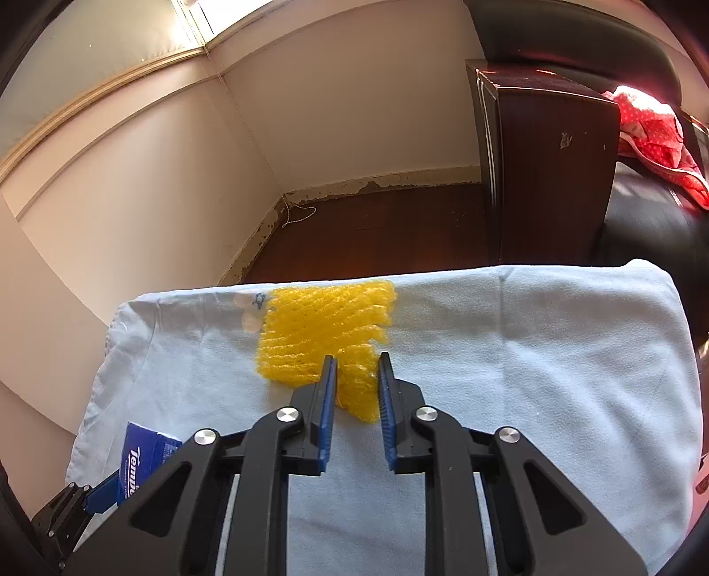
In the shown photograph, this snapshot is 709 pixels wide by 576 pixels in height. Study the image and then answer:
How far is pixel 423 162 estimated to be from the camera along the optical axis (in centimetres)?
103.7

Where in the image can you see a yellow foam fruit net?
[319, 328]

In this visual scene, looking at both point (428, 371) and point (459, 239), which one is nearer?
point (428, 371)

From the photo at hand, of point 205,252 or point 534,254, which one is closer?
point 534,254

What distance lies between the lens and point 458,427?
7.0 centimetres

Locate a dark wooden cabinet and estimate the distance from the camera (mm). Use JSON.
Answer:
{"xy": [545, 169], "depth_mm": 268}

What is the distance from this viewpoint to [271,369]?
135 mm

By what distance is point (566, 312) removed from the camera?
0.354 feet

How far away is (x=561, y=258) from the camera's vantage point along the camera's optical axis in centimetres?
35.8

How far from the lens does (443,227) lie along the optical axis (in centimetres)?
91.7

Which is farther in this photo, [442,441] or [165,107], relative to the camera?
[165,107]

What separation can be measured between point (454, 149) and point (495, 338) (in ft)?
3.499

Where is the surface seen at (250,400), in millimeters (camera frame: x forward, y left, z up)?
(146, 63, -65)

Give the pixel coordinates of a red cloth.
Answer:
(652,133)

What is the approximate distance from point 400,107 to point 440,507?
1105 mm

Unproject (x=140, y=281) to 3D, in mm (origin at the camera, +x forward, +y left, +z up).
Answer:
(667, 682, 35)

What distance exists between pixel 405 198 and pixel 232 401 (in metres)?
1.095

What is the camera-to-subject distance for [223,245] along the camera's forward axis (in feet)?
3.298

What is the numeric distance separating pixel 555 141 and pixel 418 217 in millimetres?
769

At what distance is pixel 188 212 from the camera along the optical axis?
2.718 feet

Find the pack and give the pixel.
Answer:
(142, 457)
